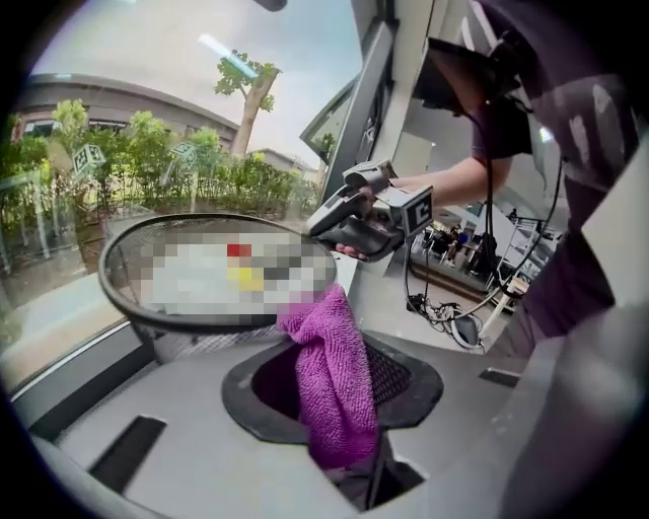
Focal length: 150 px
1. how much further back is the spot at pixel <383, 272> compared to the spot at pixel <449, 317>
A rough figure will do.
by 0.6 m
2. how much further back is the spot at pixel <419, 281> compared to the spot at pixel <341, 140>
A rough figure will do.
by 1.4 m
3. how much further back is the spot at pixel <378, 122> compared to the spot at pixel <340, 216>
A rough figure will do.
by 1.1 m
4. Estimate depth: the spot at pixel <382, 150>. A rough figure will do.
It's 1.5 m away.
5. I want to know how far the spot at pixel <341, 140> is from the spot at pixel <419, 281>. A rough figure will do.
Close to 2.2 m.
6. Determine the distance from the spot at pixel <383, 272> to the spot at pixel <340, 216>. A rough figure will do.
I'd say 1.7 m.
7. What's the distance between the spot at pixel <382, 150> and the spot at pixel <378, 122>? A rough figure will do.
Looks like 0.3 m.
